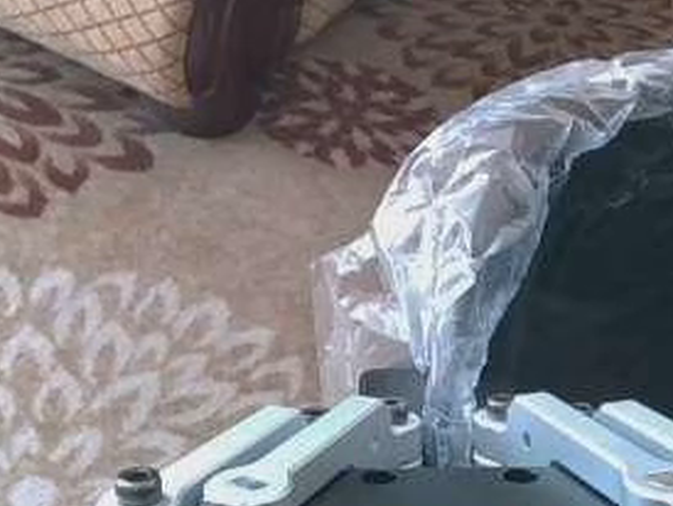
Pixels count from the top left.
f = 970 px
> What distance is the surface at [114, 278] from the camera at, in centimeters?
Roughly 83.8 centimeters.
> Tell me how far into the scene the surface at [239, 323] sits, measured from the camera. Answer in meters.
Roughly 0.821 meters.
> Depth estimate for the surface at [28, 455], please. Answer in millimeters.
Roughly 699 millimeters.
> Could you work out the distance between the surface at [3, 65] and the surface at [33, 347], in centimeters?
Roughly 41.1 centimeters.
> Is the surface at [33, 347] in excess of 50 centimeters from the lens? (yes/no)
Yes.
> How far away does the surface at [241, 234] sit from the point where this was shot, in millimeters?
Roughly 906 millimeters.
